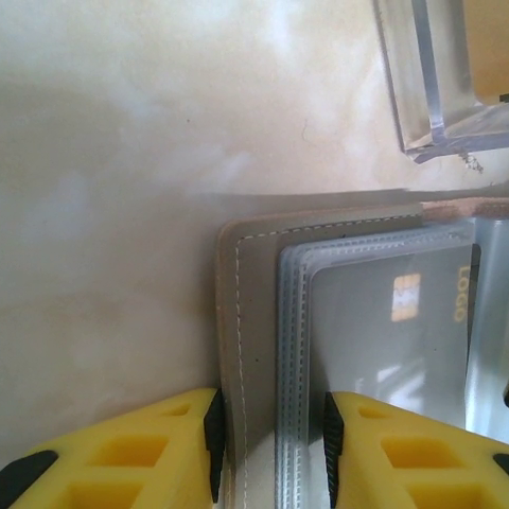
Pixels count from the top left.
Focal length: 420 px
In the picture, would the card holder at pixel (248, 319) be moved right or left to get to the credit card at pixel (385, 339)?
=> Right.
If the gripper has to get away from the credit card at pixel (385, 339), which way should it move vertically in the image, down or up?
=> Down.
